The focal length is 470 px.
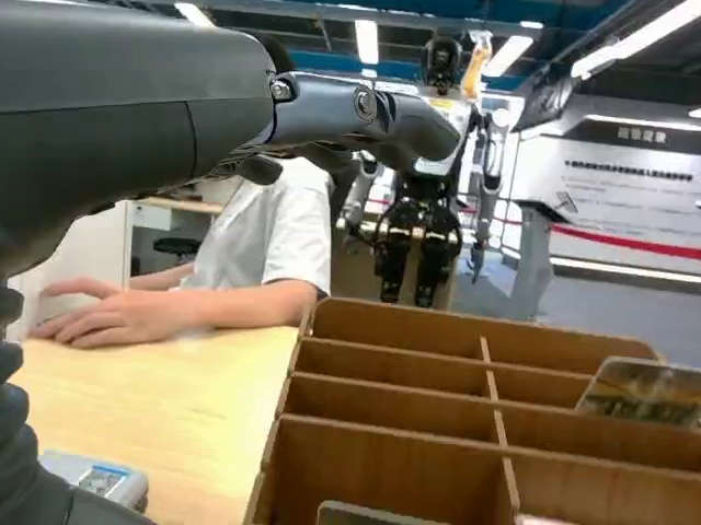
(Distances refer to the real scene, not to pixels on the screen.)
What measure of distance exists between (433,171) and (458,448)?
5.792 ft

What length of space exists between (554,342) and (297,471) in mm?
141

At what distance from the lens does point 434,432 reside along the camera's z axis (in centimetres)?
20.3

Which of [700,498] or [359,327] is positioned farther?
[359,327]

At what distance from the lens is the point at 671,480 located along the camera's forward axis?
0.179m

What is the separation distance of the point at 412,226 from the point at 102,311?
64.96 inches

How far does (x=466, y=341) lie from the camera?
0.243 m

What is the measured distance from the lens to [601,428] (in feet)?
0.649

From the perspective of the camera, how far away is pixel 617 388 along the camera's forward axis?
0.191 metres

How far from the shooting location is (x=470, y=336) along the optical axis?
242mm

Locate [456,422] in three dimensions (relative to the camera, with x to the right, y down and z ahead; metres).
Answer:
(0.045, 0.069, 0.202)

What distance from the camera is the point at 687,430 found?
0.641 feet

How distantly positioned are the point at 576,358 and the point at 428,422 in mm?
90

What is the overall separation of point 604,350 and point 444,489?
11.3 centimetres

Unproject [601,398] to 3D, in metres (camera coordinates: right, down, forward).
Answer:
(0.104, 0.057, 0.195)

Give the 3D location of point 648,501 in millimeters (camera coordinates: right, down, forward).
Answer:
(115, 93, 181)

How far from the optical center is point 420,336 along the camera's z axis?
0.245 metres

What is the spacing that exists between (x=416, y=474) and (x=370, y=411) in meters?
0.032

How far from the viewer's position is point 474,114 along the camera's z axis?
180.0 cm
